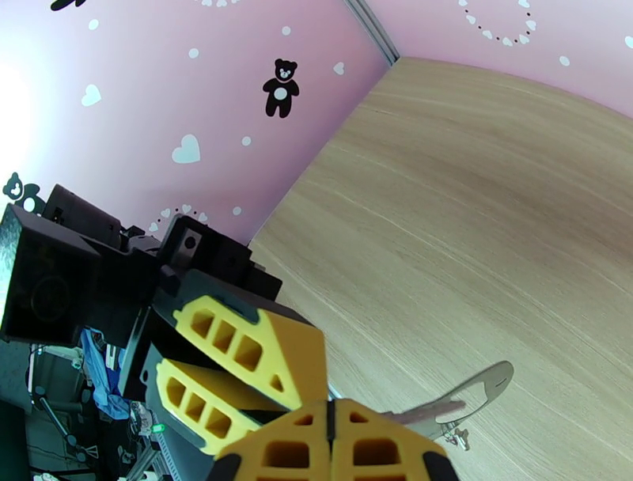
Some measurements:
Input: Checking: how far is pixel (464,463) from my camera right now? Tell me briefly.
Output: About 0.339 m.
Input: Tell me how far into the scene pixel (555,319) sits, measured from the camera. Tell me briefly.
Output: It's roughly 0.356 m from the lens.
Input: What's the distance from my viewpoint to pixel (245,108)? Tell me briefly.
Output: Around 0.685 m.
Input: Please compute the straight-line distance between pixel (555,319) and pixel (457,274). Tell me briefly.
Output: It's about 0.166 m.
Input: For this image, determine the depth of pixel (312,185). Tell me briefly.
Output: It's about 0.733 m away.
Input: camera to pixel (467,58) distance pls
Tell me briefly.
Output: It's roughly 0.625 m from the lens.
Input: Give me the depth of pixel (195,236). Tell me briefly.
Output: I'd say 0.150 m.
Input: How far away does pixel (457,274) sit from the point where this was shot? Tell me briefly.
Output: I'd say 0.467 m.
